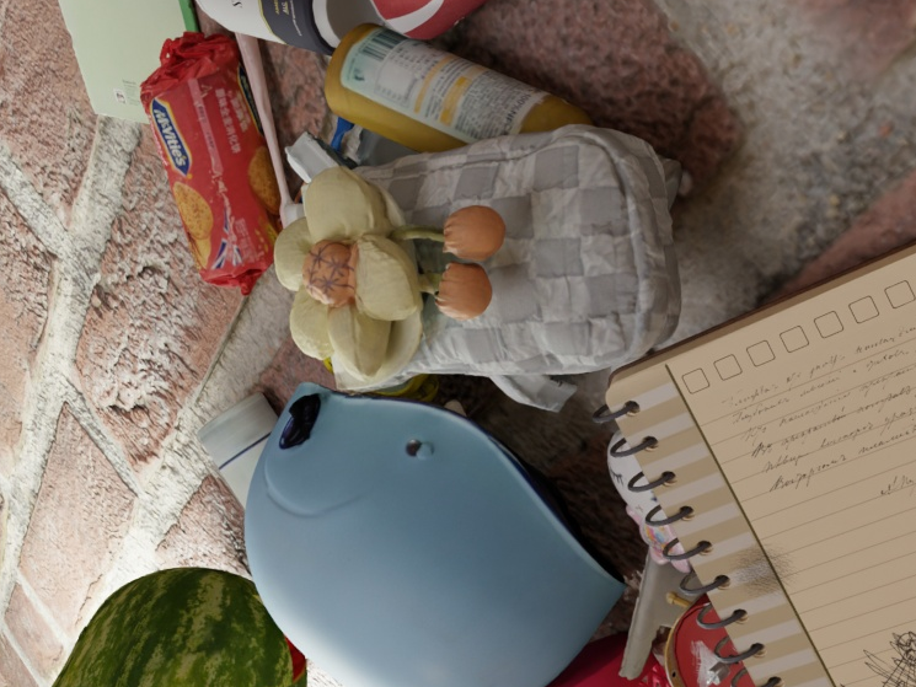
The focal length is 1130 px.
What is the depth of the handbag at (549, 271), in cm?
50.0
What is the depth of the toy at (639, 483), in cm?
60.3
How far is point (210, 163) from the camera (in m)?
0.728
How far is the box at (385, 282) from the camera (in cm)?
63.3
